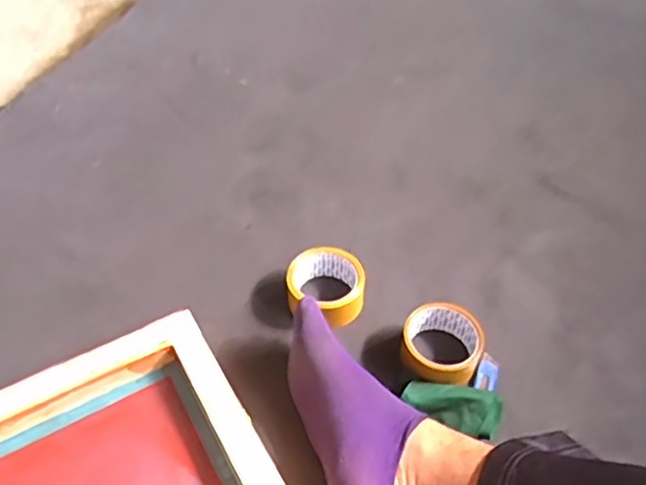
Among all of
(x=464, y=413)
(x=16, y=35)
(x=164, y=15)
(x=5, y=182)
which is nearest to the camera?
(x=464, y=413)

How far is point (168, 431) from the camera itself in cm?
64.8

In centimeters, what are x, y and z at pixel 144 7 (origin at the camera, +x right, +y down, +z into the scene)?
(-34.6, -45.6, 119.4)

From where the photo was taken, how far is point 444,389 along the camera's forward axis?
661 mm

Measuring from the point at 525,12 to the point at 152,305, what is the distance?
36.17 inches

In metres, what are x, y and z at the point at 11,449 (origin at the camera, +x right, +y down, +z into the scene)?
(-0.327, 0.218, 0.647)

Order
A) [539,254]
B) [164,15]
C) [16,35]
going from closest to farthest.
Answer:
[539,254], [164,15], [16,35]

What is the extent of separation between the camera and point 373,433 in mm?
593

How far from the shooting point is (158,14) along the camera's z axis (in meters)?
1.171

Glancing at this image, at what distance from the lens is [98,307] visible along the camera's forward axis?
0.772 m

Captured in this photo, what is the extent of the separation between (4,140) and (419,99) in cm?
67.4

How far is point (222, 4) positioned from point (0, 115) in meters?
0.490

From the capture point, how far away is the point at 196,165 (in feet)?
3.031

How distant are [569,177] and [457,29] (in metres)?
0.461

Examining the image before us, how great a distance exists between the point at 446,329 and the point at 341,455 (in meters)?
0.213

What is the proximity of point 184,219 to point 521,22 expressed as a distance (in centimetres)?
78.7

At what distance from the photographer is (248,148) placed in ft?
3.158

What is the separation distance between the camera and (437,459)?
577 mm

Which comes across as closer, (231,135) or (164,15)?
(231,135)

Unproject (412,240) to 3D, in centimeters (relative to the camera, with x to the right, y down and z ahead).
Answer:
(12.1, -0.3, 82.9)

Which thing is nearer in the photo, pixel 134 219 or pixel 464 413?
pixel 464 413

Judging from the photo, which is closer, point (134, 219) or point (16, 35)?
point (134, 219)

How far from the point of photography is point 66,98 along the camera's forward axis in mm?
997
